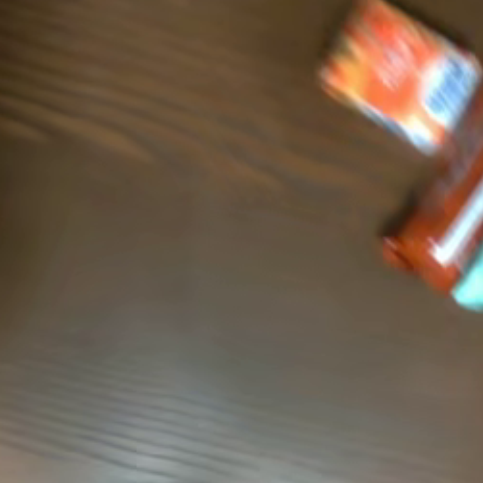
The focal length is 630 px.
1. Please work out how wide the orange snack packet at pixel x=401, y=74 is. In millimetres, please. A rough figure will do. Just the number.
55
